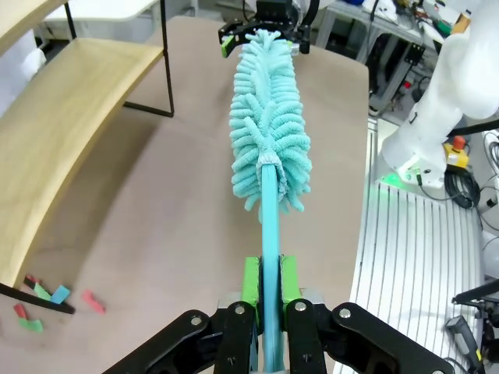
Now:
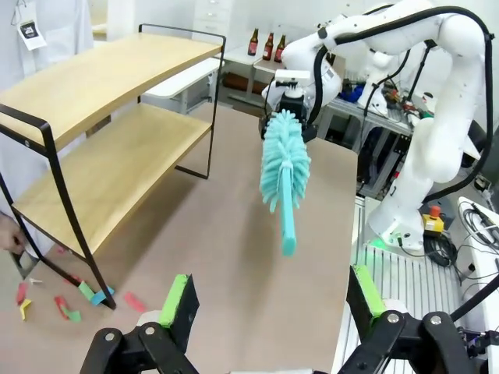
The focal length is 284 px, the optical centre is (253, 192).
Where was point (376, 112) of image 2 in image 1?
[384, 17]
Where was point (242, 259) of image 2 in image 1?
[220, 228]
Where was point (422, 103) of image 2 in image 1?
[435, 11]
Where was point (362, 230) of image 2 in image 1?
[374, 161]
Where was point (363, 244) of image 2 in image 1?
[376, 180]
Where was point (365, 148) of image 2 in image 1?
[372, 54]
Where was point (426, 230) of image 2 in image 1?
[448, 164]
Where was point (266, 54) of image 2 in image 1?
out of view
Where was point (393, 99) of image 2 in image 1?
[402, 4]
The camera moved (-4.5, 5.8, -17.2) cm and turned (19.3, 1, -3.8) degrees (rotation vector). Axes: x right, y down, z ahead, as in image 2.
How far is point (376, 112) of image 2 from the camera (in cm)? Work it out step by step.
Same point in image 1: (384, 17)
Lens distortion: too large to triangulate
Depth ≈ 174.1 cm
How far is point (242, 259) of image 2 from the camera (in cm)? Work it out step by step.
Same point in image 1: (220, 228)
Lens distortion: small
Without the rotation = (220, 228) rotated by (-19.3, -1, 3.8) degrees = (205, 331)
Shift in y = 331 − 259 = 72 px
Pixels from centre = 331 − 192 = 139 px
Depth = (focal length × move down − pixels from centre × move ahead) ÷ shift = (284 × 5.8 − 139 × (-17.2)) ÷ 72 = (1647.2 − (-2390.8)) ÷ 72 = 4038 ÷ 72 = 56.1 cm
